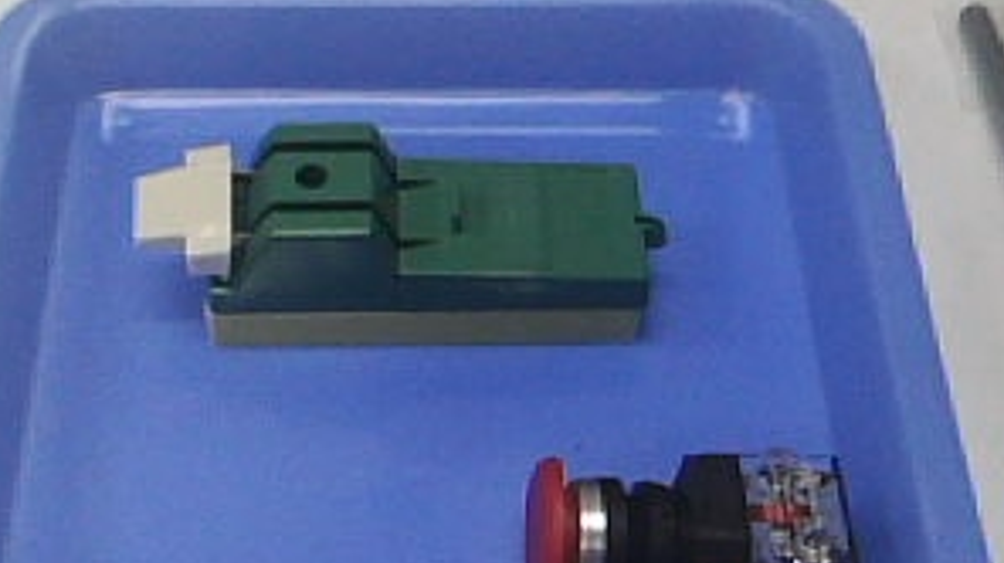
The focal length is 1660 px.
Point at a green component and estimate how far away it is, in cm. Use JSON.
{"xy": [368, 245], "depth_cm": 42.6}
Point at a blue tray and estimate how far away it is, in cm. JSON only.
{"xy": [133, 517], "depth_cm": 42.7}
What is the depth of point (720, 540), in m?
0.39
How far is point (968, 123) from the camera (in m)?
0.51
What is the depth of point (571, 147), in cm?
50.1
